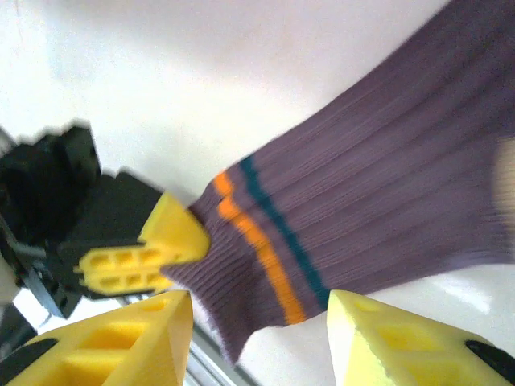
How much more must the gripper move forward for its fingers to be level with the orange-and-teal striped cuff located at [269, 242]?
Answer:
Estimated 79 millimetres.
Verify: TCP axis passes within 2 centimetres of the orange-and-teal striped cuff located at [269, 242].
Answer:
Nope
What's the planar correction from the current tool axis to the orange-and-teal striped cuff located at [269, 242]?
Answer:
The gripper should go 6 millimetres to the right and 34 millimetres down.
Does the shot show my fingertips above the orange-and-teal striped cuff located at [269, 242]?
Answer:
Nope.
